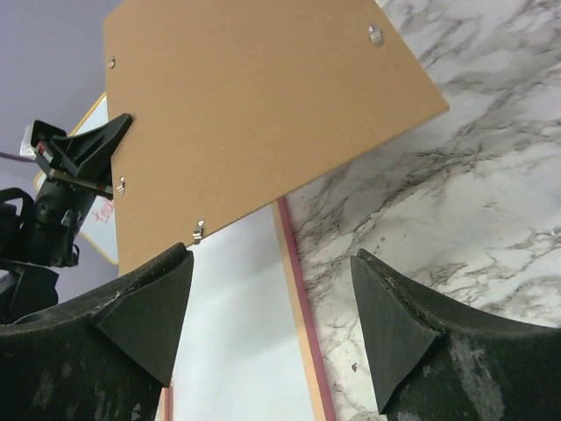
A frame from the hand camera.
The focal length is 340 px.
Tell me if the tool tip is pointed at the brown backing board at pixel <250, 96> with no more than 2 centimetres of miss. Reply YES or NO.
Answer:
NO
The small metal clip at pixel <197, 234> sideways from the fingers: how far? Roughly is fine. Don't use digits.
Answer:
left: six centimetres
Determine the axial distance between the fingertips and the small metal clip at pixel <197, 234>. Roughly is fine. Don't use digits.
Answer:
nine centimetres
